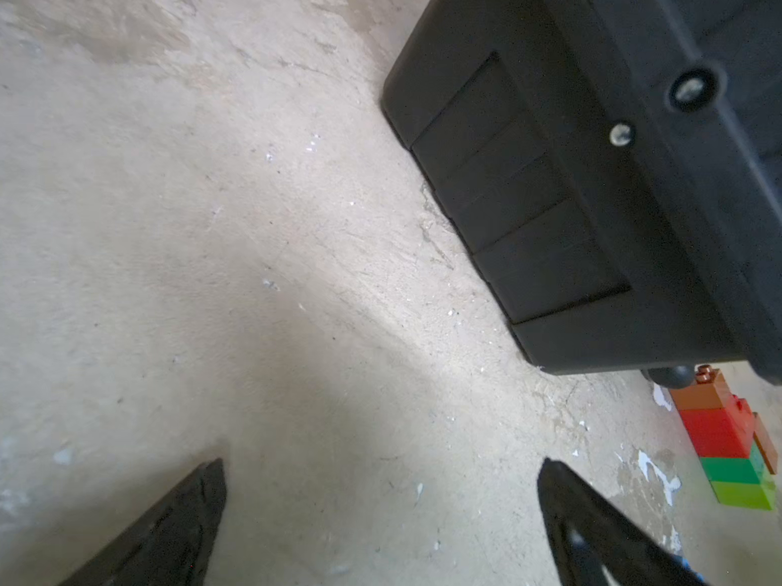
hmm, the black toolbox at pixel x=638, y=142... left of my hand or right? right
What advance is still needed to bring the fingertips level with the black toolbox? Measure in m. 0.056 meters
Determine the vertical component, in the gripper camera image, of the black toolbox's offset from the gripper's pointing line. Measure in m. up: 0.079 meters
